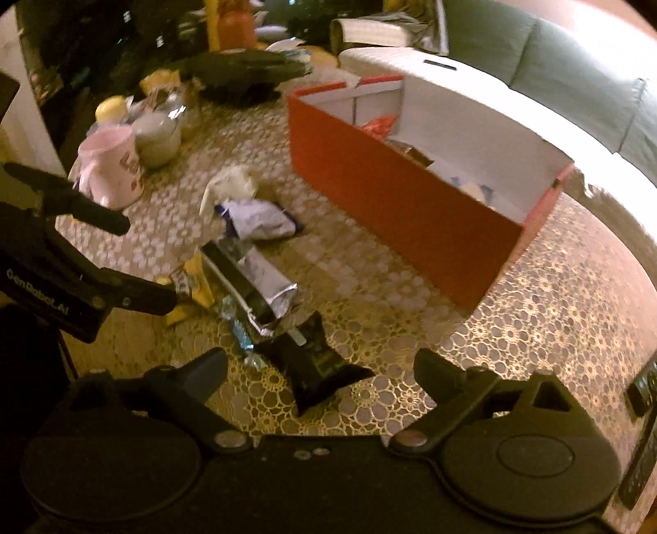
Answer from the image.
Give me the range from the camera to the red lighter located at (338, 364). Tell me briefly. I can't tell, because I don't see any red lighter.
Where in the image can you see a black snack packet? (316, 366)
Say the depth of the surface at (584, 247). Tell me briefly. The range from the camera to the surface at (584, 247) is 30.9 centimetres.
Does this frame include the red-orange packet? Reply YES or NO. YES.
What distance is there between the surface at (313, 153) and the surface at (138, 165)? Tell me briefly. Taking depth into account, the surface at (313, 153) and the surface at (138, 165) are 24.3 centimetres apart.
